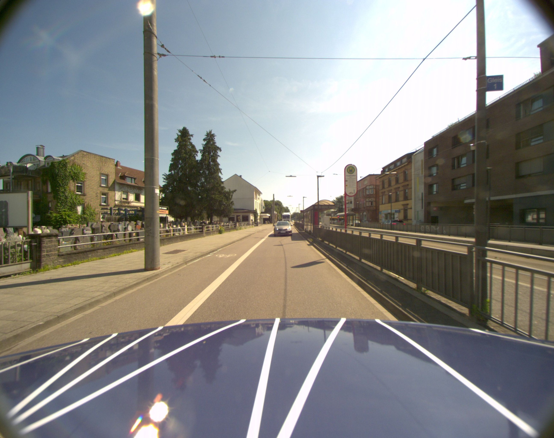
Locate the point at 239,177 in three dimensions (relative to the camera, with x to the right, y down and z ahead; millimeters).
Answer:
(-10441, -11790, 52536)

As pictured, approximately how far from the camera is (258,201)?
57.4 metres

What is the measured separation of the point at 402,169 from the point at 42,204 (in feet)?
197

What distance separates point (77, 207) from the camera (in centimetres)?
2878

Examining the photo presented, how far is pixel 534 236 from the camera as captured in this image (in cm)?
1035

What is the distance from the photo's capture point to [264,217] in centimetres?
7851

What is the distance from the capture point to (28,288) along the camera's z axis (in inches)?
176

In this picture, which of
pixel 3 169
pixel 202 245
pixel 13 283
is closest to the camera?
pixel 13 283

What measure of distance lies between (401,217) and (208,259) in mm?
42269

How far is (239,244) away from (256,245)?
176cm

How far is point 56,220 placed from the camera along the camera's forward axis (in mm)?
26000

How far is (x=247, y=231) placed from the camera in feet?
82.1

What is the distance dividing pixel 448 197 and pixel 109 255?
37.2 metres

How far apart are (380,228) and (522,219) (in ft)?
42.3

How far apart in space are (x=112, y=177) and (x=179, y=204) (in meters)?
15.4

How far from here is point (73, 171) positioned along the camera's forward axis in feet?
92.4

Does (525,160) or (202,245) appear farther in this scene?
(525,160)

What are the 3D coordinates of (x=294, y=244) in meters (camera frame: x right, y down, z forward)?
(1.06, 1.53, 12.76)

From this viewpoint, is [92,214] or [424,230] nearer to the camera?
[424,230]

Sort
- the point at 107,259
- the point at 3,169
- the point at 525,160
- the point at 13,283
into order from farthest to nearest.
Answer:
the point at 3,169 → the point at 525,160 → the point at 107,259 → the point at 13,283

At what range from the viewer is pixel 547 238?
9817 millimetres

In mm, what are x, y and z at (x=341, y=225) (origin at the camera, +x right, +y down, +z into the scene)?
(15513, 952, 47995)
